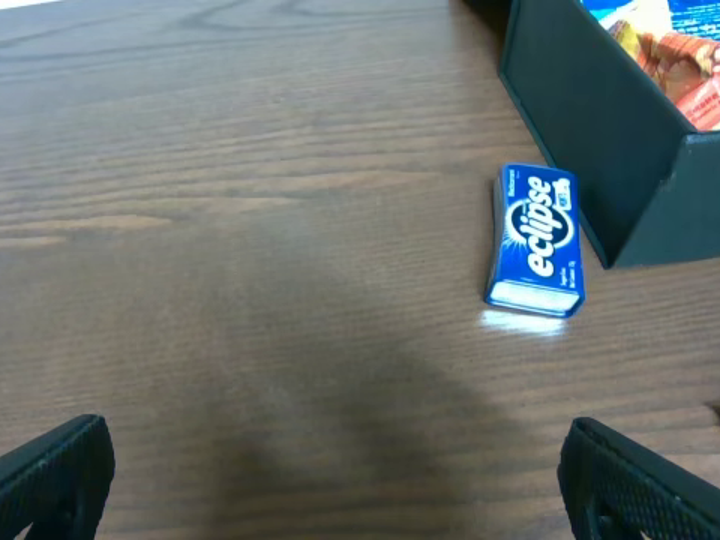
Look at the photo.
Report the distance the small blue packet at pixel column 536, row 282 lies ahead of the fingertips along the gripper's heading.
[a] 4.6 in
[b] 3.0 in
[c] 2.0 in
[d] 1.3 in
a
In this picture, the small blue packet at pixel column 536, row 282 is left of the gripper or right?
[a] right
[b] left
a
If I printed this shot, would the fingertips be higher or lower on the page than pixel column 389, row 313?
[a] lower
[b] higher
a
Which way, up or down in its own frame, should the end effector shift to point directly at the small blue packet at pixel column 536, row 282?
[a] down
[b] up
a
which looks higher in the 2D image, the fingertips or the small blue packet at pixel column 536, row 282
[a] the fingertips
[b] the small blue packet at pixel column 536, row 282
b
